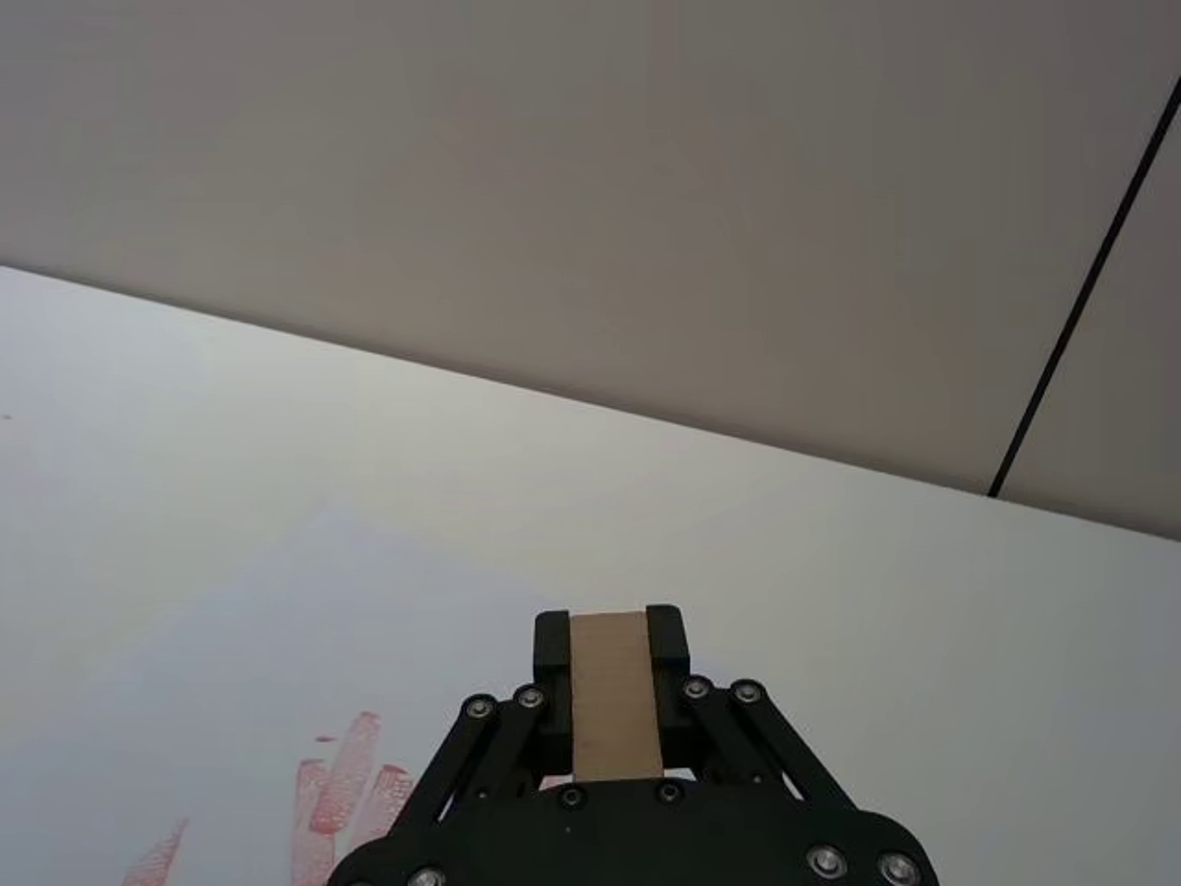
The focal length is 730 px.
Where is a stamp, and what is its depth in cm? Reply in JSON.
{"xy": [613, 713], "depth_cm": 14.4}
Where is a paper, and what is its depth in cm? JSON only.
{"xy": [277, 626], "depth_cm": 28.6}
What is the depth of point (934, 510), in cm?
35.3
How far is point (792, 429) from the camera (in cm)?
40.1
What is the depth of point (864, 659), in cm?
28.5
